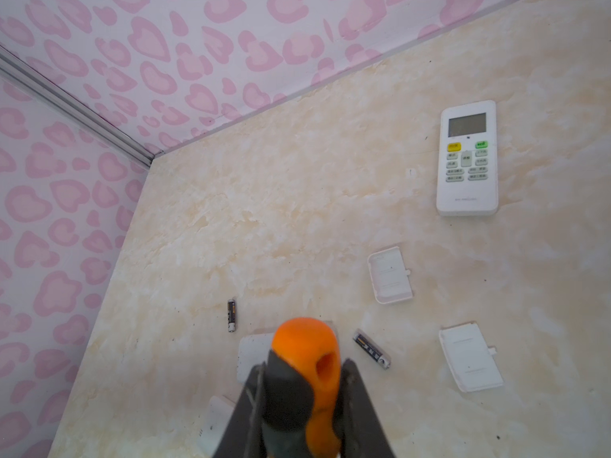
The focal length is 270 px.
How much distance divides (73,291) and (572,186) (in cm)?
86.7

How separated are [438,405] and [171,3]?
0.622 meters

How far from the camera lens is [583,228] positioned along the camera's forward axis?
0.240m

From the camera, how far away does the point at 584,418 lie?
199 millimetres

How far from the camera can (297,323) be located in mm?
85

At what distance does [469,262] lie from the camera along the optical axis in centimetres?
27.1

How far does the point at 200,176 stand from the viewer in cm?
57.2

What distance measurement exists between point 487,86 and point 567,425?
32.8cm

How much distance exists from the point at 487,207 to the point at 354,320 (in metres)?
0.174

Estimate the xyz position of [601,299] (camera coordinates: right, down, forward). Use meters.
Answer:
(0.235, 0.052, 0.218)

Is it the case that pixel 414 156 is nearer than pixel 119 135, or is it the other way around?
pixel 414 156

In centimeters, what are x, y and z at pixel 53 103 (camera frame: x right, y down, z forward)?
(-56.5, -26.4, 58.6)

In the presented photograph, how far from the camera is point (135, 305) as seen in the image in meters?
0.511

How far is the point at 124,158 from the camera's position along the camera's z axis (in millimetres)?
725

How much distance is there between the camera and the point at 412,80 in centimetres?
39.2

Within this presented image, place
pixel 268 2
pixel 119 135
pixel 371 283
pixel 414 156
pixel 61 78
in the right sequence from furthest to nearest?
pixel 119 135 > pixel 61 78 > pixel 268 2 > pixel 414 156 > pixel 371 283

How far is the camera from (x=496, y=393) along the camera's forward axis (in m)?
0.226

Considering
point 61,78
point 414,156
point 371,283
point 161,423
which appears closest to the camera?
point 371,283

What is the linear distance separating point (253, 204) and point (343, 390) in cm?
39.9

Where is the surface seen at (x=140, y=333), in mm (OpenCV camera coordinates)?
(-296, 175, 473)

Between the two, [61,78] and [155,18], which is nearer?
[155,18]

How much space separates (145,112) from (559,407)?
0.816 meters

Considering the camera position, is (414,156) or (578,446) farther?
(414,156)
